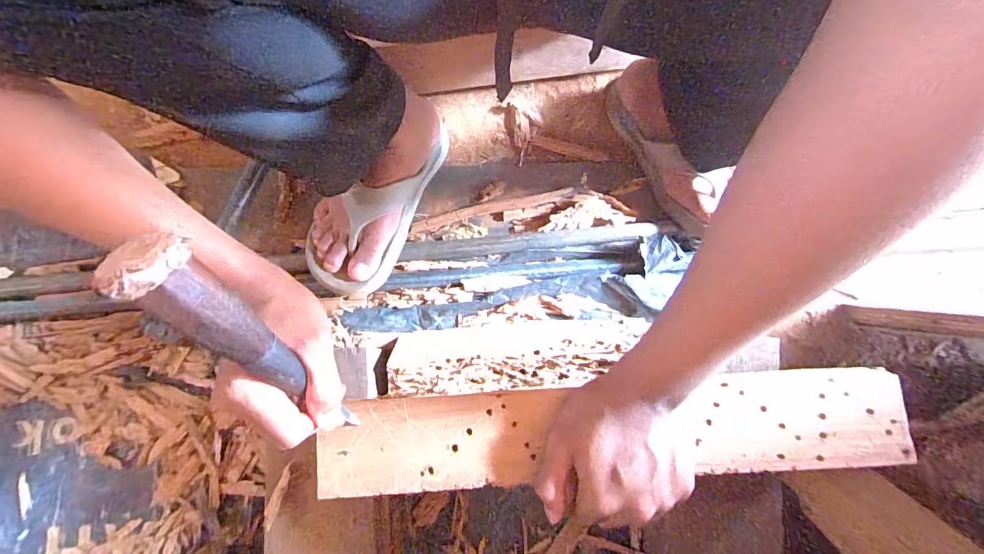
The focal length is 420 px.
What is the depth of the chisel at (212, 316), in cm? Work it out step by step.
Edge pixels: (97, 266), (307, 382)
Physical size ≈ 15.0 cm
Size in pixels = √((307 − 97)² + (382 − 266)²) = 240 px
Depth = focal length × physical size ÷ size in pixels = 420 × 15.0 ÷ 240 = 26.2 cm
